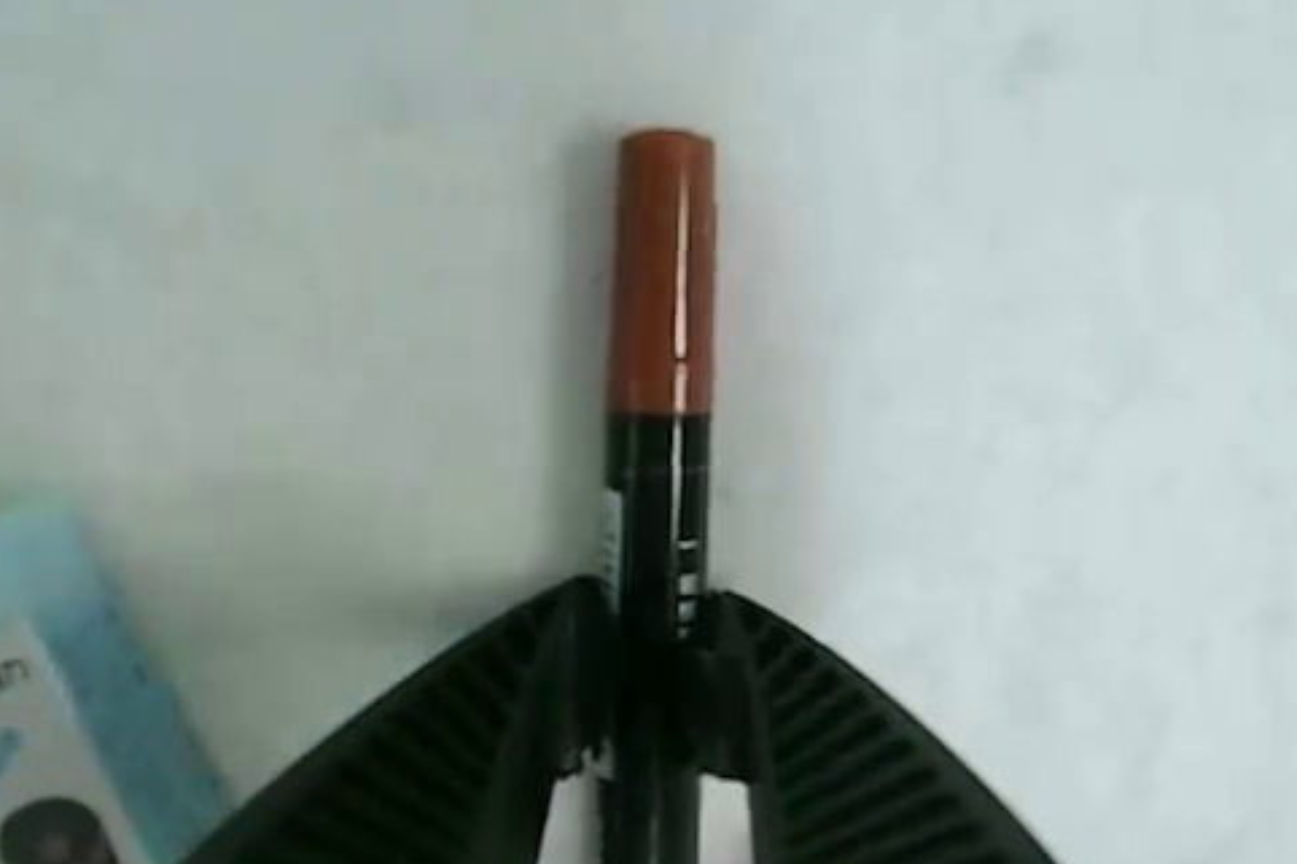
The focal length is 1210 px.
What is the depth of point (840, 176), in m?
0.128
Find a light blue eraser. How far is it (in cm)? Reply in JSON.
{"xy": [28, 720], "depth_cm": 11.6}
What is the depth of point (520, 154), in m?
0.122
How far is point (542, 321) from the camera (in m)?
0.126
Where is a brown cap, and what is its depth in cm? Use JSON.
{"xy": [665, 273], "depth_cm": 12.5}
